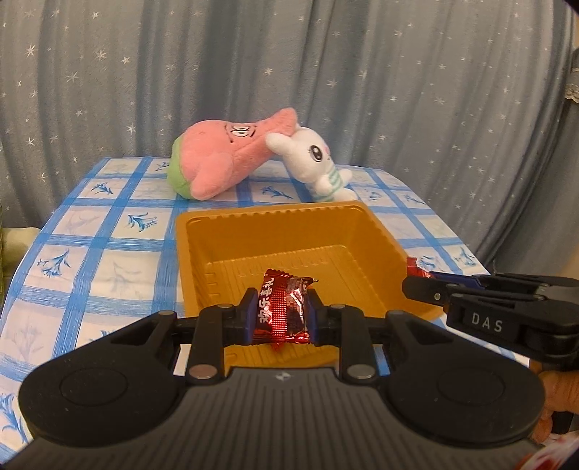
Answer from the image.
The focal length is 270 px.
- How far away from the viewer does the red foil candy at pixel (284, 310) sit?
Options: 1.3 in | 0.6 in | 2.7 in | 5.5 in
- 5.5 in
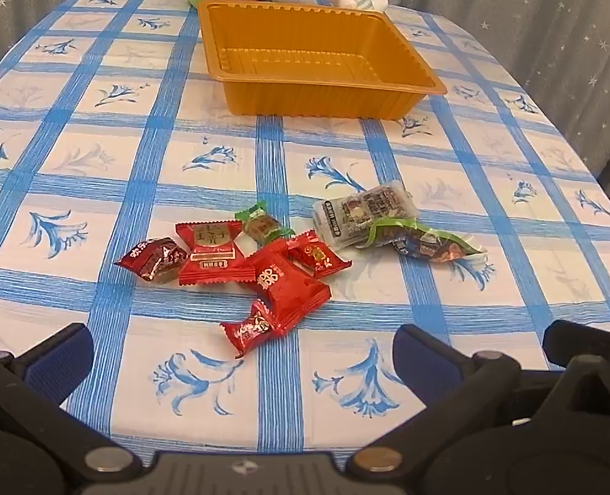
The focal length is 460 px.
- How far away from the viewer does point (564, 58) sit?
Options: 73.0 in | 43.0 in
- 43.0 in
